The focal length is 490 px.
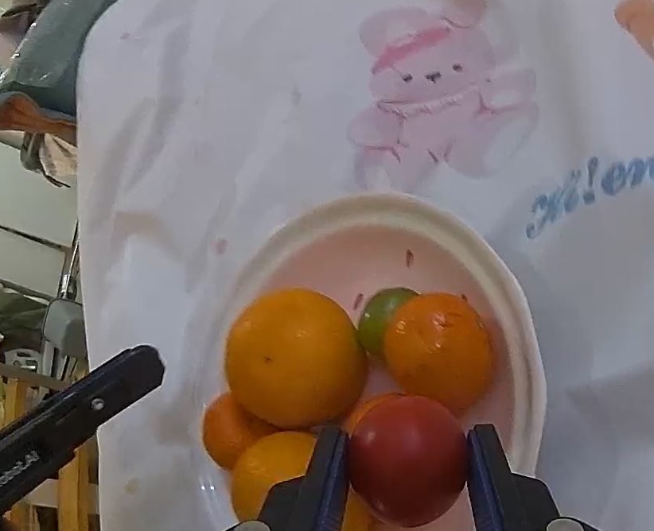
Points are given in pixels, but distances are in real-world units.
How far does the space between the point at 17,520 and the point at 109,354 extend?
1389 mm

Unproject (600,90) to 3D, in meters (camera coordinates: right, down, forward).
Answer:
(0.106, -0.074, 0.167)

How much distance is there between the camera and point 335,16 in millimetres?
328

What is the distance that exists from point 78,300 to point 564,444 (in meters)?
2.39

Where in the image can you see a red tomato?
[406, 460]

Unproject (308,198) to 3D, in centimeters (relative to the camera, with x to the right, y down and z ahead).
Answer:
(-1.1, -3.8, 28.0)

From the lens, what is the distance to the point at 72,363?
181.1 cm

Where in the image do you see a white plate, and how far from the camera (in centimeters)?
[508,281], 16.7 centimeters

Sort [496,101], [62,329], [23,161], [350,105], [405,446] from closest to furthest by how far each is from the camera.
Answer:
[405,446], [496,101], [350,105], [23,161], [62,329]

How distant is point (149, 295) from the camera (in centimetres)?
36.0

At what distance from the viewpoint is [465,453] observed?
0.353 feet

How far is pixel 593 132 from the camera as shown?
16.3 centimetres

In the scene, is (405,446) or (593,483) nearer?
(405,446)

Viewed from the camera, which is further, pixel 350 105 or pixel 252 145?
pixel 252 145

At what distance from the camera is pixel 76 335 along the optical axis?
174.0 centimetres

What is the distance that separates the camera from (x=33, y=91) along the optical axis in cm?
41.9

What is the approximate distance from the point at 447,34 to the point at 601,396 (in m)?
0.21

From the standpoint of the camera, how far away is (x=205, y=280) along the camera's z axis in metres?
0.32

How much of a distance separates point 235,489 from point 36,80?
455 millimetres

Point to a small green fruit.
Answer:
(384, 317)
